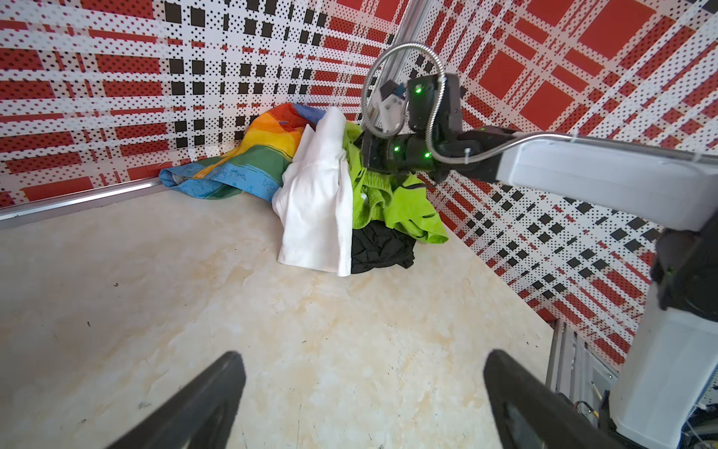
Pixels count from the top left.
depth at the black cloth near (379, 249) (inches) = 20.0
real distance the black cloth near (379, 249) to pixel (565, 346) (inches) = 19.8
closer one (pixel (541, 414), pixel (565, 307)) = pixel (541, 414)
